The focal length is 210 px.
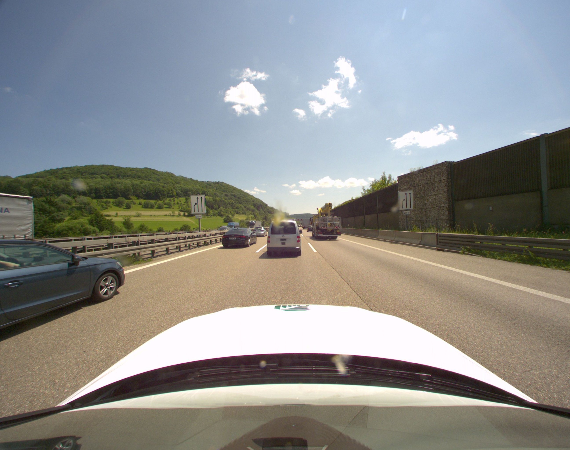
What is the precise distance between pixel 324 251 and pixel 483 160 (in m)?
12.0

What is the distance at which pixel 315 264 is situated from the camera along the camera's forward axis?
26.7 ft

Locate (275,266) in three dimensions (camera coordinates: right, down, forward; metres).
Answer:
(-0.49, 1.56, 7.92)

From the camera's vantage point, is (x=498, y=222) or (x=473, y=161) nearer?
(x=498, y=222)

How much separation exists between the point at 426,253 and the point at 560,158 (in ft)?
25.7

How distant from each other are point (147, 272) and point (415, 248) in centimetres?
1349

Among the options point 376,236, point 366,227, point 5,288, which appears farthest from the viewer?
point 366,227

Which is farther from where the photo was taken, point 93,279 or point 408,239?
point 408,239

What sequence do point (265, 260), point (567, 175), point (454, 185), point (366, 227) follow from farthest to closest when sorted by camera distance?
point (366, 227) > point (454, 185) > point (567, 175) > point (265, 260)

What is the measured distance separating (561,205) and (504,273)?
8.42 metres

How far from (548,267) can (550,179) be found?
279 inches

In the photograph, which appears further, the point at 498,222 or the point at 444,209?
the point at 444,209

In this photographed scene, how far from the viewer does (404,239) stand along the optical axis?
16157 mm

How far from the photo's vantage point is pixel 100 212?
2656 inches

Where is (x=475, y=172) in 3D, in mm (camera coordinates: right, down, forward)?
(12480, -3367, 14236)

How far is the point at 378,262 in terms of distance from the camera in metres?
8.37

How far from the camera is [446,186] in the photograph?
16065 mm

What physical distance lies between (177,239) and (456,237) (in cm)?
1629

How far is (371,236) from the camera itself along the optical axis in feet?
74.2

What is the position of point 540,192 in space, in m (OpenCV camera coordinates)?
(13.05, -1.59, 11.09)

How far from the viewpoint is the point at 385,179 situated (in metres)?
31.1

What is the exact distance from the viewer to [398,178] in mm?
20659

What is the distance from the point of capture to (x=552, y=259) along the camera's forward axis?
718cm
